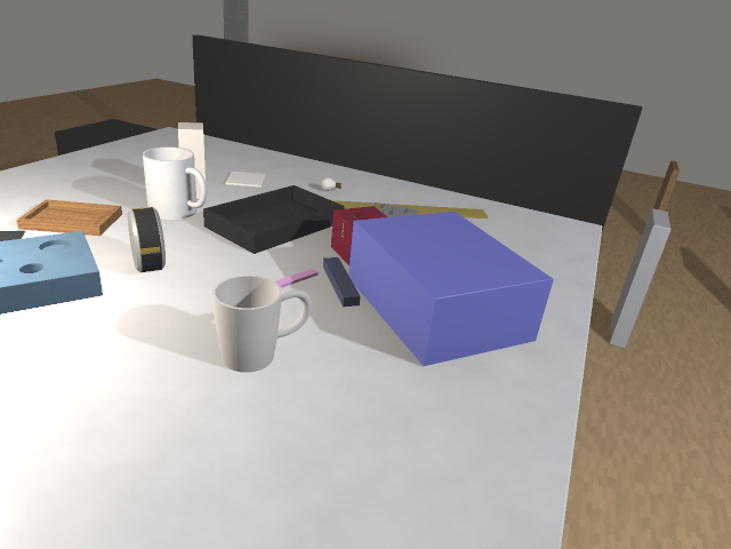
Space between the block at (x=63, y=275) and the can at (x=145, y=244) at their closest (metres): 0.05
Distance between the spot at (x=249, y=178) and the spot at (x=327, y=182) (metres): 0.16
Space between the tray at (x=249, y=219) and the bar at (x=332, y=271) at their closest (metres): 0.09
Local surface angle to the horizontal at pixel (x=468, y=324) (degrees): 90
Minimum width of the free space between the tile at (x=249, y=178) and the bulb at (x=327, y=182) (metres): 0.12
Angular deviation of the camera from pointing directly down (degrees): 62
